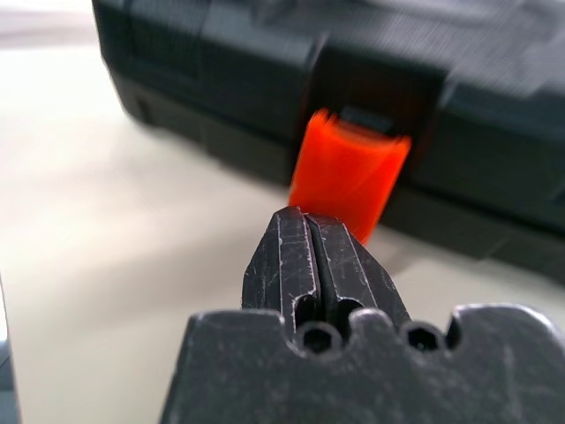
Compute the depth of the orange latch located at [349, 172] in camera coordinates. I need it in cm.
8.7 cm
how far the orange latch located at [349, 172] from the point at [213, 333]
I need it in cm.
5.3 cm
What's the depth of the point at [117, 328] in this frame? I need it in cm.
10.1 cm
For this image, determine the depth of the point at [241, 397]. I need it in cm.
4.2 cm
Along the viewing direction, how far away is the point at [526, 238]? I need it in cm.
10.5 cm
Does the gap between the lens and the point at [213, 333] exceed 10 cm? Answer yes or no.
No
